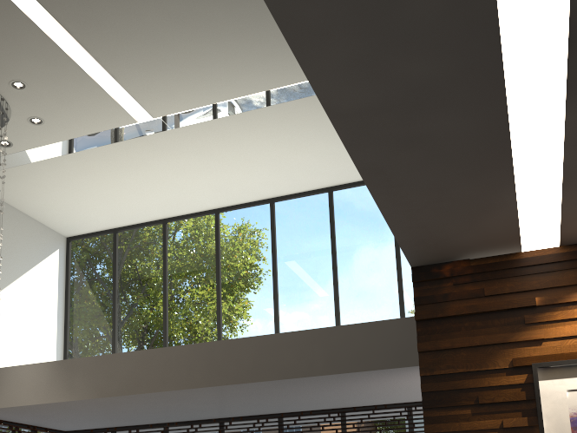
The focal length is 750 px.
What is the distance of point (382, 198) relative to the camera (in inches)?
140

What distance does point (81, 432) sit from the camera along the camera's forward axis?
35.0 ft

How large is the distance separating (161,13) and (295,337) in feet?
10.9

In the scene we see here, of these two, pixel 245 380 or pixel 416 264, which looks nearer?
pixel 416 264

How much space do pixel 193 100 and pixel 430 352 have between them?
515cm

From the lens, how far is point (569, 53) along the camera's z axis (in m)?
2.61

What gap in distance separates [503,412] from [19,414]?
6.94m

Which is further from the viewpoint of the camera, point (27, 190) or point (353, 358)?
point (27, 190)

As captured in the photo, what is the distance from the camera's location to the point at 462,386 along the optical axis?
412cm

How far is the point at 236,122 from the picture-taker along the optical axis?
9.09 m

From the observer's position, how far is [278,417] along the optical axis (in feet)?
31.9

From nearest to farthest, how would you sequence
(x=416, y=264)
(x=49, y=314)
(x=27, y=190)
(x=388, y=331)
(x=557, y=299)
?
(x=557, y=299)
(x=416, y=264)
(x=388, y=331)
(x=27, y=190)
(x=49, y=314)

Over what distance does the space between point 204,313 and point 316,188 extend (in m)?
2.38

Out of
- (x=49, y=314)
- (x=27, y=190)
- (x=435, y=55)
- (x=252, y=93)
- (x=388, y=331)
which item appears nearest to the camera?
(x=435, y=55)

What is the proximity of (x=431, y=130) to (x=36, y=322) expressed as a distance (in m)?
9.05

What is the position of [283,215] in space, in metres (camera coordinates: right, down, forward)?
(-0.08, 0.00, 10.91)

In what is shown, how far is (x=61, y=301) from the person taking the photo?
37.7 feet

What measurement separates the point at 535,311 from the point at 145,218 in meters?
8.13

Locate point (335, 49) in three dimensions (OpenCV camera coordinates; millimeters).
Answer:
(143, -512, 2506)

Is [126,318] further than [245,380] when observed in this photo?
Yes

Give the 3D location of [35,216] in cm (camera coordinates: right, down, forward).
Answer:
(-379, 0, 1120)

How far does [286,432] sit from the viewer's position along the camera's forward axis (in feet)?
31.6

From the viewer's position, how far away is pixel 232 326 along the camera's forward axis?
10.5m
